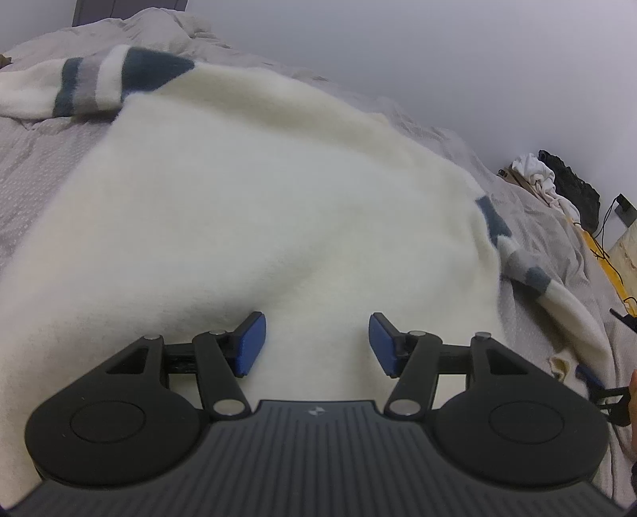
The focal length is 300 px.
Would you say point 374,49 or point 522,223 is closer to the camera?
point 522,223

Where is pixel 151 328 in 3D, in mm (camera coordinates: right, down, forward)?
(-80, 36, 126)

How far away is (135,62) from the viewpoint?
246 millimetres

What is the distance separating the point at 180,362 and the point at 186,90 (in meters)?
0.289

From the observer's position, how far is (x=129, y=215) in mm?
163

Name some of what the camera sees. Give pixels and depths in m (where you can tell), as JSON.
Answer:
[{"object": "cream-white fuzzy sweater", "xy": [259, 199]}, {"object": "pale wall", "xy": [438, 60], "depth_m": 0.865}, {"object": "grey bedcover", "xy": [32, 167]}]

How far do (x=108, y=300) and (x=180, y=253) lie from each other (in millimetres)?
51

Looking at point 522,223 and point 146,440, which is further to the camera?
point 522,223

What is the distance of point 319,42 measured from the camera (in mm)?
925

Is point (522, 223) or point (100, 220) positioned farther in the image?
point (522, 223)

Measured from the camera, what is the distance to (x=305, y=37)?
920mm

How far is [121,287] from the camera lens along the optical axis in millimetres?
129

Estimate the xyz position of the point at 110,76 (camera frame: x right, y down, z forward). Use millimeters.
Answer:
(-245, -217, 241)

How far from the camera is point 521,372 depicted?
6.9cm

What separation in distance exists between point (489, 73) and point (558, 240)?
753 millimetres

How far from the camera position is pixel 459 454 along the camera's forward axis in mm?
43

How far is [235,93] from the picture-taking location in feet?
0.887
